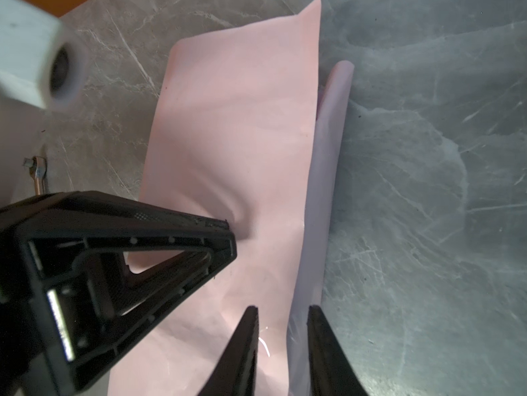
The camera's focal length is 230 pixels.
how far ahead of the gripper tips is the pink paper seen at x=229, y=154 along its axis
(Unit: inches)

The pink paper seen at x=229, y=154: 3.1 inches.

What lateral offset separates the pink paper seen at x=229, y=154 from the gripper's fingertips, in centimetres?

That's 3.2 centimetres left.

